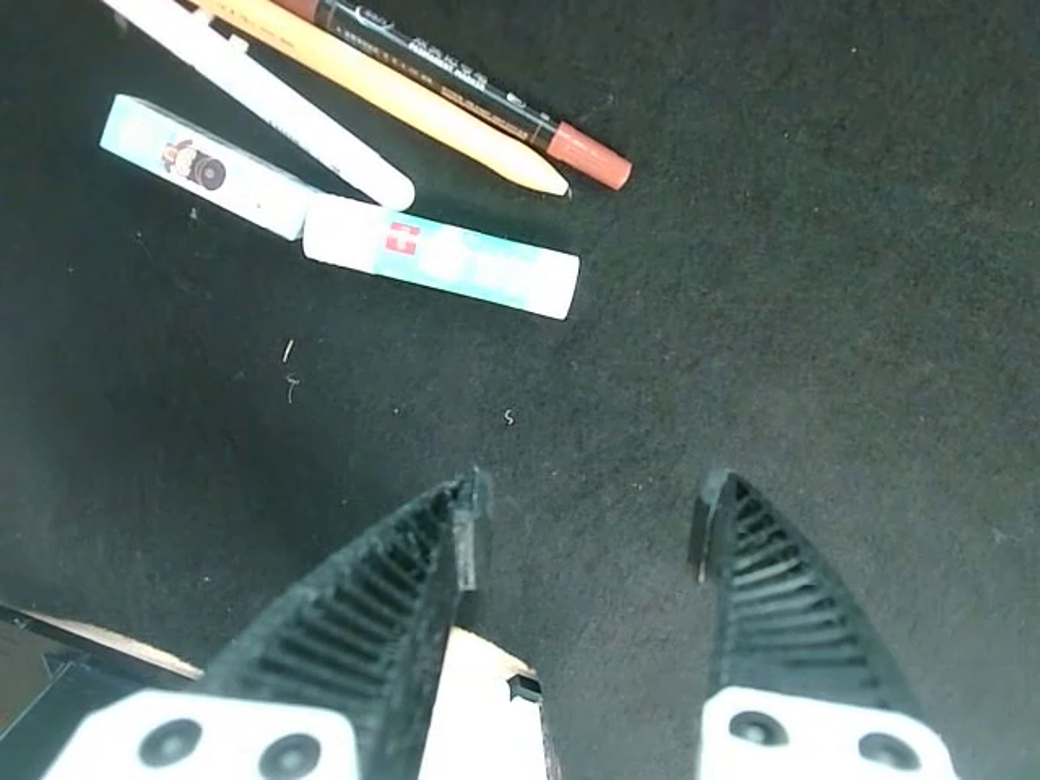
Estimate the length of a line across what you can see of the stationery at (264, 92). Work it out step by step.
Physical size ≈ 1.3 cm
Edges: (250, 111), (276, 76)
Size in the image = √((276 - 250)² + (111 - 76)²) = 44 px
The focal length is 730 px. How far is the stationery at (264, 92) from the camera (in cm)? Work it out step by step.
Distance from the camera = focal length × physical size / size in the image = 730 × 1.3 / 44 = 21.6 cm
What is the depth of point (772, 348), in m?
0.25
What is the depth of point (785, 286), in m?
0.25
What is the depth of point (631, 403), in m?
0.26
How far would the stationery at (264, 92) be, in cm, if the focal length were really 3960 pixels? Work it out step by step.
Distance from the camera = focal length × physical size / size in the image = 3960 × 1.3 / 44 = 117.0 cm
